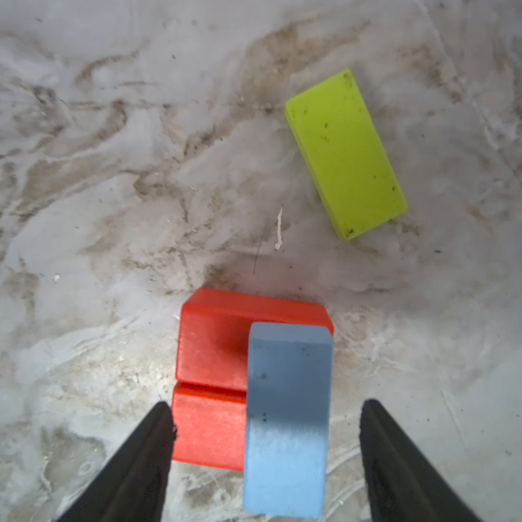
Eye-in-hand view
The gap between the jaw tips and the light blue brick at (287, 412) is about 1.7cm.
